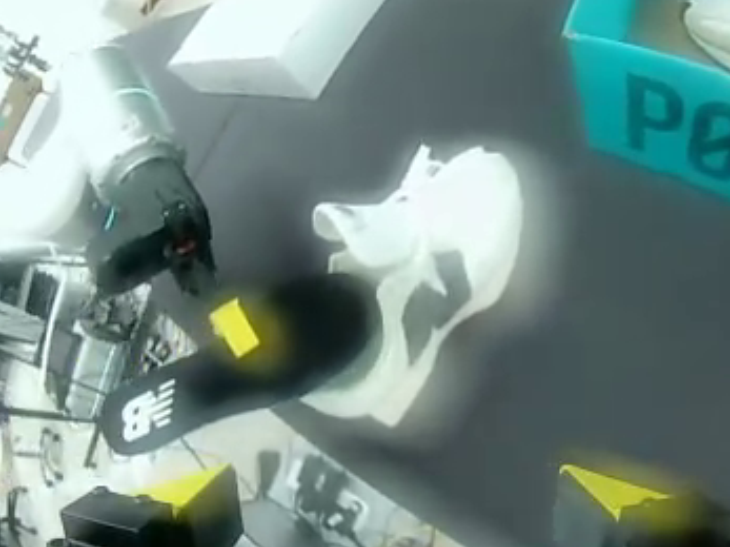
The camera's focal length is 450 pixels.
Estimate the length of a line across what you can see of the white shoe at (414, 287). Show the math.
Real size ≈ 24.6 cm
Edges: (407, 412), (422, 147)
Size in pixels = √((422 − 407)² + (412 − 147)²) = 265 px
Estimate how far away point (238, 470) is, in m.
1.476
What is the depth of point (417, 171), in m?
0.370
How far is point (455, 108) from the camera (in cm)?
48.3
